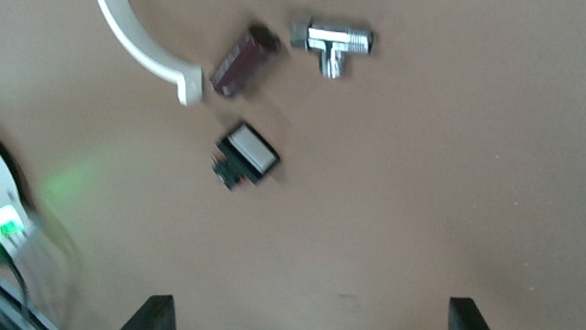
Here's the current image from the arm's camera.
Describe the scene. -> A few small objects lie on a plain, smooth surface, including a shiny T-shaped metal fitting, a dark reddish-brown piece, a curved piece and a small dark device with a pale rectangular face. At the left edge is part of some equipment with a glowing light and cables. Two dark gripper tips show at the bottom.
left or right of the jaws: the brown block at (244, 59)
Use a full sentence. -> In the photo, the brown block at (244, 59) is found to the left of the gripper.
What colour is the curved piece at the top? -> The curved piece is white.
Quick one: fingertip distance to the metal tee fitting at (334, 42), in cm? No need to be exact. Use a full sentence. -> The metal tee fitting at (334, 42) sits 21 centimetres from the gripper's fingertips.
in gripper frame, up/down to the brown block at (244, 59), in cm? No need to be exact. Use a full sentence. -> In the tool frame, the up-or-down offset from the tool line to the brown block at (244, 59) is 11 centimetres up.
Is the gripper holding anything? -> No, it's empty.
How far must you still advance to be level with the brown block at (244, 59), in cm? No need to be exact. Use a full sentence. -> The forward distance from the fingertips along the gripper's axis to the brown block at (244, 59) is 20 centimetres.
